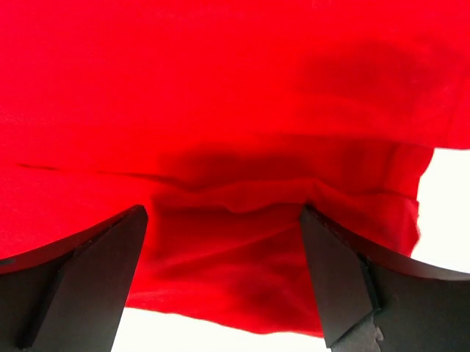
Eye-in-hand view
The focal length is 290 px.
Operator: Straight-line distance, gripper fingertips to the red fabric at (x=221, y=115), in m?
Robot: approx 0.05 metres
